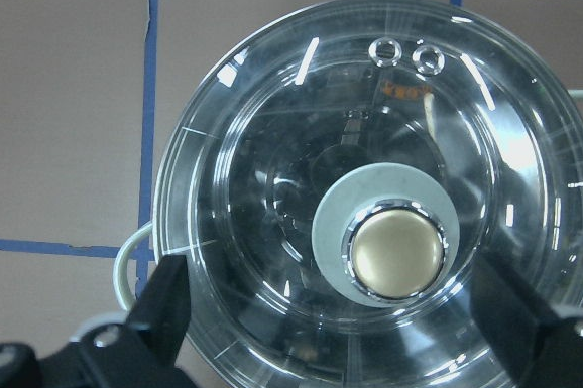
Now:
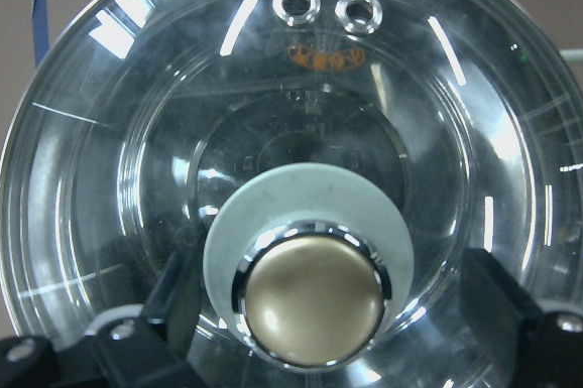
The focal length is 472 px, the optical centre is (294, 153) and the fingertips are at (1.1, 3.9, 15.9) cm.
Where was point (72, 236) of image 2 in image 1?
[196, 214]
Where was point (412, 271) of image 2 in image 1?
[458, 243]
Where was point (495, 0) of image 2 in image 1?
[523, 53]
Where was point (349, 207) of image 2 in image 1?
[418, 192]
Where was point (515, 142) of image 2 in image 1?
[533, 160]
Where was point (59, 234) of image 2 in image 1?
[190, 212]
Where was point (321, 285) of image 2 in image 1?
[402, 242]
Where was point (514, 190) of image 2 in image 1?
[530, 200]
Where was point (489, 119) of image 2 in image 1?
[512, 140]
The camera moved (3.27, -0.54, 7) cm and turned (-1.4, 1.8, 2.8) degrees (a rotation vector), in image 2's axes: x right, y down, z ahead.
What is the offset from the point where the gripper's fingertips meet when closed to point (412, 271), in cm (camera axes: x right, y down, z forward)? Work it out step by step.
Match in image 1: (458, 243)
Lens distortion: small
Without the rotation = (458, 243) rotated by (1.4, -1.8, -2.8) degrees = (445, 223)
Disparity in y = 223 - 271 = -48 px
Pixels from centre = 223 - 153 = 70 px
Depth = (focal length * move down - pixels from centre * move ahead) / disparity = (472 * (-0.54) - 70 * 7) / (-48) = (-254.88 - 490) / (-48) = -744.88 / (-48) = 15.5 cm
Right of the camera = (x - centre x) * depth / focal length = (412 - 294) * 15.5 / 472 = 3.9 cm
Down from the camera = (y - centre y) * depth / focal length = (271 - 153) * 15.5 / 472 = 3.9 cm
Offset = (right, down, depth) - fingertips = (3.9, 3.9, 15.5) - (1.1, 3.9, 15.9) = (2.8, 0.0, -0.4) cm
Between the fingers? maybe
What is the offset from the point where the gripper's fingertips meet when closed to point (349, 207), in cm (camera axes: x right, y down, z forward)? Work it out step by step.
Match in image 1: (418, 192)
Lens distortion: small
Without the rotation = (418, 192) rotated by (1.4, -1.8, -2.8) degrees = (404, 174)
Disparity in x = 404 - 349 = 55 px
Pixels from centre = 404 - 294 = 110 px
Depth = (focal length * move right - pixels from centre * move ahead) / disparity = (472 * 3.27 - 110 * 7) / 55 = (1543.44 - 770) / 55 = 773.44 / 55 = 14.1 cm
Right of the camera = (x - centre x) * depth / focal length = (349 - 294) * 14.1 / 472 = 1.6 cm
Down from the camera = (y - centre y) * depth / focal length = (207 - 153) * 14.1 / 472 = 1.6 cm
Offset = (right, down, depth) - fingertips = (1.6, 1.6, 14.1) - (1.1, 3.9, 15.9) = (0.5, -2.3, -1.8) cm
Between the fingers? no
